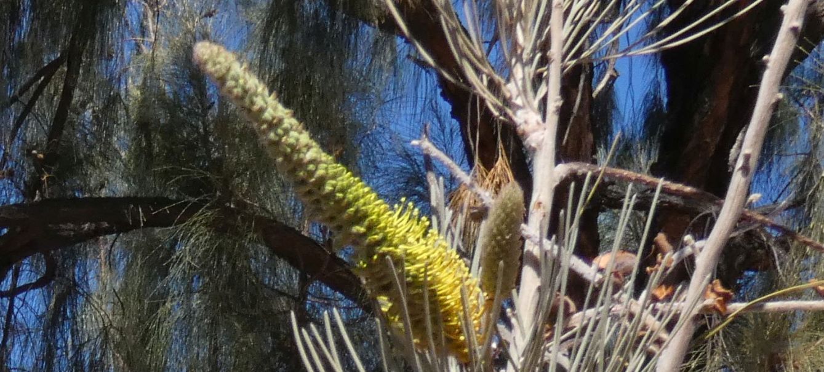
[INFO] the green tapered bud tip at column 502, row 240 width (centimeters): 1.5
[INFO] longest side of the green tapered bud tip at column 502, row 240 (centimeters): 4.6
[INFO] the green tapered bud tip at column 502, row 240 z-depth (centimeters): 53.5
